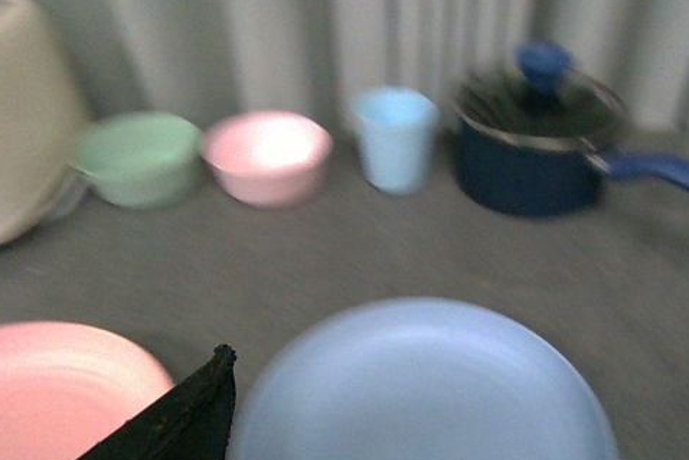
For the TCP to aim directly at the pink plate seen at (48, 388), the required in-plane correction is 26 cm to the left and 20 cm down.
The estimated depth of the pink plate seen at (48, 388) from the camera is 38 cm.
